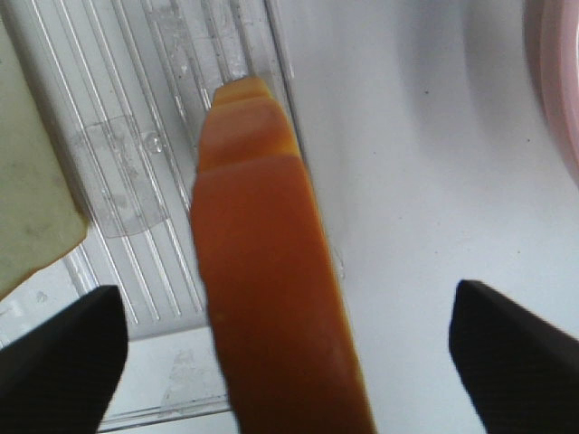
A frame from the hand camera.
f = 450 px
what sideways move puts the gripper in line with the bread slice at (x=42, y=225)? Estimate: 9.3 cm to the left.
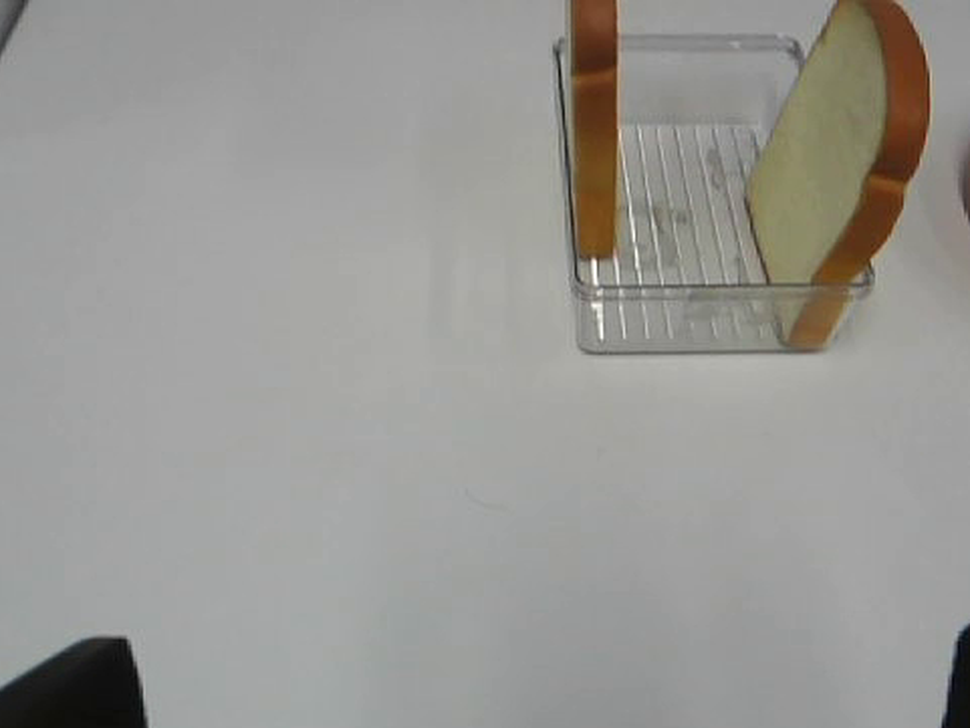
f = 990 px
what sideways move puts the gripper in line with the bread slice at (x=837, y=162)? Estimate: 13.0 cm to the right.
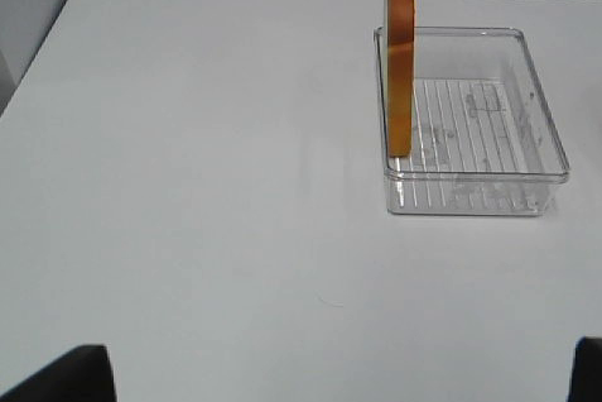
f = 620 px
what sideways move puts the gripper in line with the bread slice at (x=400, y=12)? Estimate: 4.8 cm to the right.
